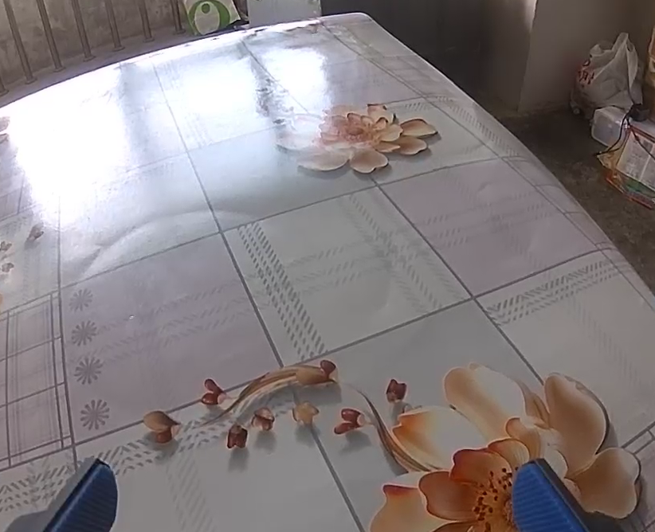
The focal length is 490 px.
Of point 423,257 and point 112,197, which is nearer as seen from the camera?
point 423,257

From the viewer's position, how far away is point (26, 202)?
313 mm

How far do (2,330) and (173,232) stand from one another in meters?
0.116

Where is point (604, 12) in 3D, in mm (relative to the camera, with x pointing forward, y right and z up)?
(1225, 871, 836)

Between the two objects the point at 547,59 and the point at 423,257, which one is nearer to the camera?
the point at 423,257

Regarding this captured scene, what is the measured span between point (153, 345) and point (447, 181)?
204mm

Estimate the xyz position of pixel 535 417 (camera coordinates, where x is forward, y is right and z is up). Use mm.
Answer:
(187, 89, -62)

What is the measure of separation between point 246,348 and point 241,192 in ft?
0.393

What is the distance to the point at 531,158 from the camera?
34.4cm

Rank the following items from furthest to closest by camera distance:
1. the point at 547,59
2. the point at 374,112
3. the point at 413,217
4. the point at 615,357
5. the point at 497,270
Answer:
1. the point at 547,59
2. the point at 374,112
3. the point at 413,217
4. the point at 497,270
5. the point at 615,357

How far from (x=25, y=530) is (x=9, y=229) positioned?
292 millimetres

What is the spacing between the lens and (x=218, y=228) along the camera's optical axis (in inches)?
10.93

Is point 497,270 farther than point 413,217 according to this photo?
No

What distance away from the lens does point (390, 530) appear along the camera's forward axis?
0.511 ft

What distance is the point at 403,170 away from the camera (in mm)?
316

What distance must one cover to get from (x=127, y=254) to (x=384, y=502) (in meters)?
0.195

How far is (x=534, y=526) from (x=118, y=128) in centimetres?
40.2

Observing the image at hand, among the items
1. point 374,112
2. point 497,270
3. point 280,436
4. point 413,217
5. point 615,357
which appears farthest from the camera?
point 374,112

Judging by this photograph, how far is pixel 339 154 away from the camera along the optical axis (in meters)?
0.330

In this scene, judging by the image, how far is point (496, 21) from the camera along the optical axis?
1.310 m

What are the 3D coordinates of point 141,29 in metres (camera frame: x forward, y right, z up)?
(2.044, -0.867, 1.169)

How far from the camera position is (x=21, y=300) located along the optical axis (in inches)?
9.59

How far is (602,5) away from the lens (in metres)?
1.207
